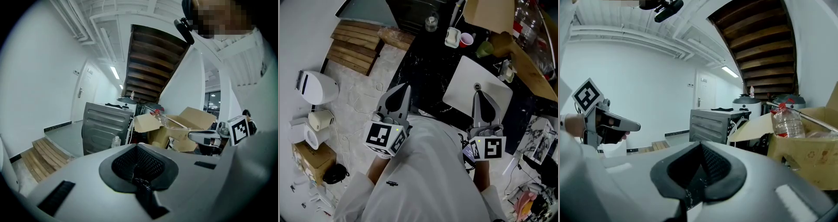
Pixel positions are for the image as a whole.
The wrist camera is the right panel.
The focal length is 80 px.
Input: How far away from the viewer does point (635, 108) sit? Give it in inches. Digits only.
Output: 59.5
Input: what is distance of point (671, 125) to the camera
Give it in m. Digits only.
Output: 2.135
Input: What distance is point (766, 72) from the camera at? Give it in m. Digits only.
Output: 1.288
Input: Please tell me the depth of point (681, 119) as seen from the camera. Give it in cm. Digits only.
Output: 232.8
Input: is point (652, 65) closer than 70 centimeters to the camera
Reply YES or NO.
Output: NO
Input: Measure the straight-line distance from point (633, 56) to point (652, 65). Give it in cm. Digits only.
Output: 51.8
